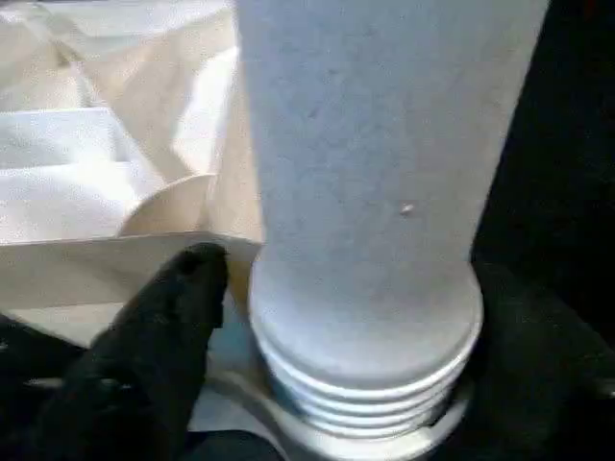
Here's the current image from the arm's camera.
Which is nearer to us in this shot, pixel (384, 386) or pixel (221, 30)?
Pixel (384, 386)
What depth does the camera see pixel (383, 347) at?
Around 2.8 in
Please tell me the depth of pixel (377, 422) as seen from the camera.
Around 3.1 in
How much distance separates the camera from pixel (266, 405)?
Around 3.4 in
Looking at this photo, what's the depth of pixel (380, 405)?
Around 3.0 in
